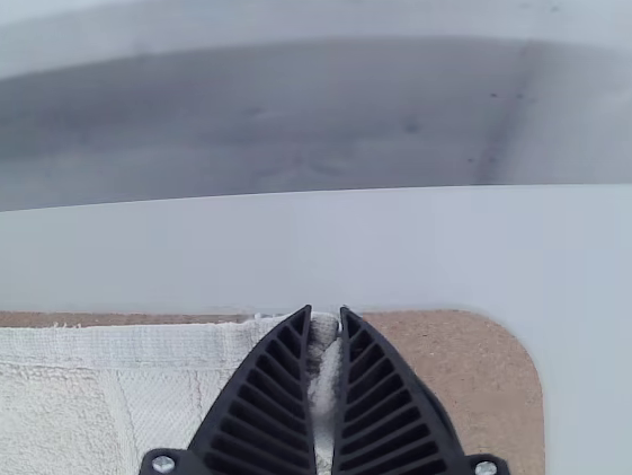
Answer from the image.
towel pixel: (91, 402)
